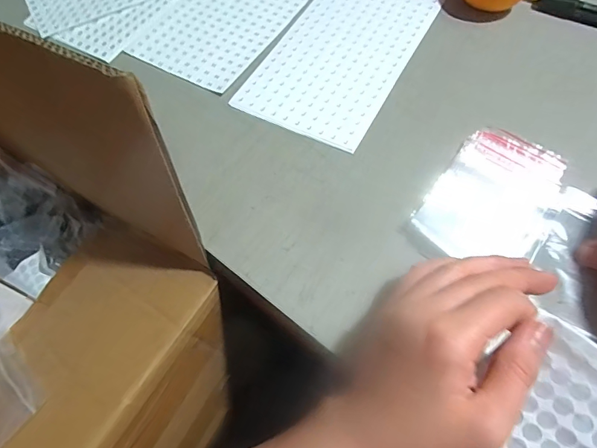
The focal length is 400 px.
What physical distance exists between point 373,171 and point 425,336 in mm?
168

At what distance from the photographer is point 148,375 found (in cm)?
29.7

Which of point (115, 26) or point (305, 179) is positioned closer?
point (305, 179)

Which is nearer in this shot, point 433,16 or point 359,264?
point 359,264

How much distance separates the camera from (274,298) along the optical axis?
284 millimetres

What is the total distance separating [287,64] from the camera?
39.3cm

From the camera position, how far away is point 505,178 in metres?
0.316

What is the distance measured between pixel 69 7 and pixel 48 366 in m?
0.368

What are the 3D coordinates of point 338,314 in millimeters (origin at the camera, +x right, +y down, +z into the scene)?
(29, 64, 279)

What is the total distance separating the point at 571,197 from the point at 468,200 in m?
0.077

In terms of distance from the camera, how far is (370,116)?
36.1 centimetres

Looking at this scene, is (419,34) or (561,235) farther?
(419,34)

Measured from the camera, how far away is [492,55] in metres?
0.397

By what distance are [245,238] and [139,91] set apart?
133 mm

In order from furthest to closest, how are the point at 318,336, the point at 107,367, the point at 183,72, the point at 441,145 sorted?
the point at 183,72 > the point at 441,145 > the point at 107,367 > the point at 318,336

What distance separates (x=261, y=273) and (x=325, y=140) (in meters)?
0.131

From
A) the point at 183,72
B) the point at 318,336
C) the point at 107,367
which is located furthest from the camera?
the point at 183,72

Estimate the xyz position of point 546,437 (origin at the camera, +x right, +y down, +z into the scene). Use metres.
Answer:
(0.139, 0.120, 0.217)

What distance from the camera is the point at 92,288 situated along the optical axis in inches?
14.37

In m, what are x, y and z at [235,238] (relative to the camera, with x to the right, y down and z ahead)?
(-0.049, 0.012, 0.310)

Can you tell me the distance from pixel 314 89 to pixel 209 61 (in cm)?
10.9

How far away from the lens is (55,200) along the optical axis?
0.425 meters

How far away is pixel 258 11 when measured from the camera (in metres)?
0.433
